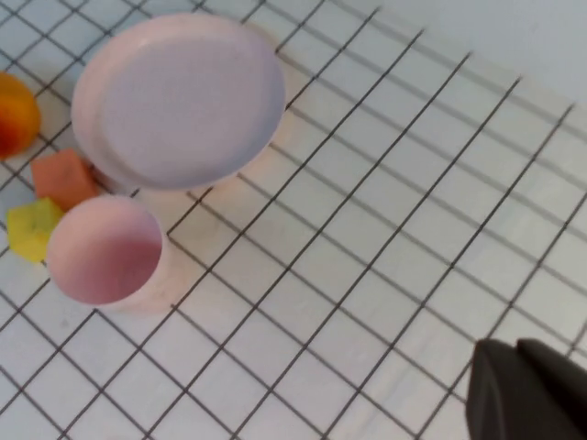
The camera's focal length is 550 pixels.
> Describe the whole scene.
A white surface with a dark grid of lines is seen from above at an angle. A pale plate, a pinkish cup, an orange block, a yellow block and a rounded orange object are grouped toward the upper left. The rest of the surface is mostly empty, with a dark gripper part showing in the lower right corner.
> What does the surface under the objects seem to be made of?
White square tiles, or something printed to look like them.
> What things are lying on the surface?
A plate, a cup, two small blocks and a rounded orange object.
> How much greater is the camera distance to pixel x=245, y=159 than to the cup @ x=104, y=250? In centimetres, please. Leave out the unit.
6.8
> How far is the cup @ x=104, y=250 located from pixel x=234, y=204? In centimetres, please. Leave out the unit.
11.7
